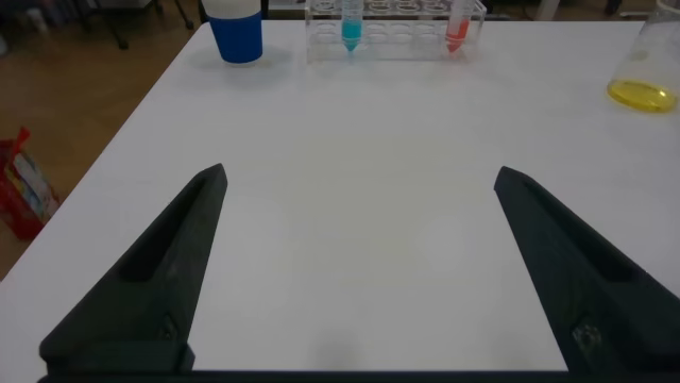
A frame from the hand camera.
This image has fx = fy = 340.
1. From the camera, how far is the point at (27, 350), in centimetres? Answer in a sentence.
The picture puts the point at (27, 350) at a depth of 21.4 cm.
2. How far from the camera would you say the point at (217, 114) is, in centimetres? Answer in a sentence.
Relative to the camera, the point at (217, 114) sits at a depth of 39.8 cm.
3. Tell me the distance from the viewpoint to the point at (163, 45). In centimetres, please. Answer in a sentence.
The point at (163, 45) lies at roughly 225.8 cm from the camera.
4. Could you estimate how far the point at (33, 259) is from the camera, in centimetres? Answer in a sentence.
The distance between the lens and the point at (33, 259) is 26.0 cm.
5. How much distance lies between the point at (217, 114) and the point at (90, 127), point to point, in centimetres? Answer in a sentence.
Going straight from the point at (217, 114) to the point at (90, 127) covers 158.4 cm.
